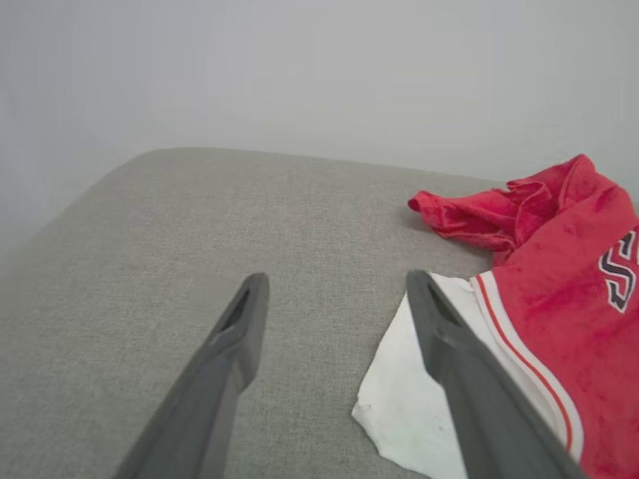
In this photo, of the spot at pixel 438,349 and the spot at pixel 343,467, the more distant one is the spot at pixel 343,467.
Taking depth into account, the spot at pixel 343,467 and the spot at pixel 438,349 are 141 mm apart.
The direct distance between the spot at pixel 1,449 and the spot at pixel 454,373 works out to 240 mm.
